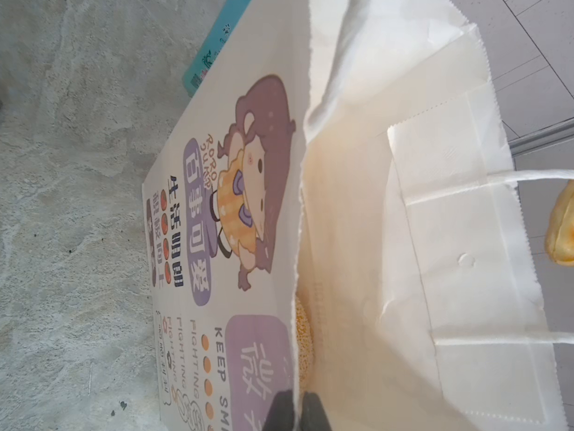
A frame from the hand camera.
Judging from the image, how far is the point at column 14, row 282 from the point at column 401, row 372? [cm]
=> 29.8 centimeters
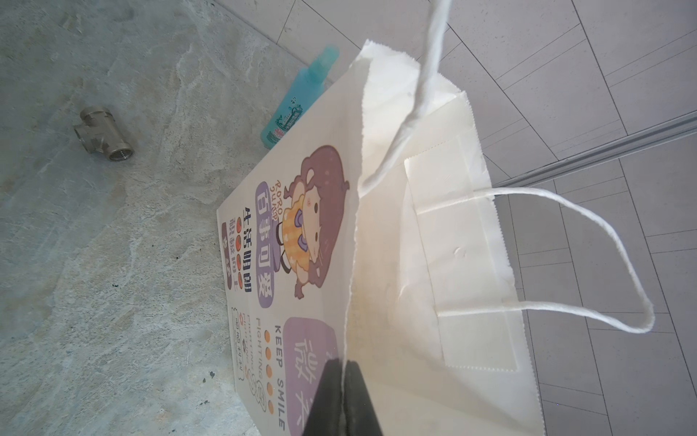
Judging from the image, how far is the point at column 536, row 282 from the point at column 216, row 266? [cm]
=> 88.6 centimeters
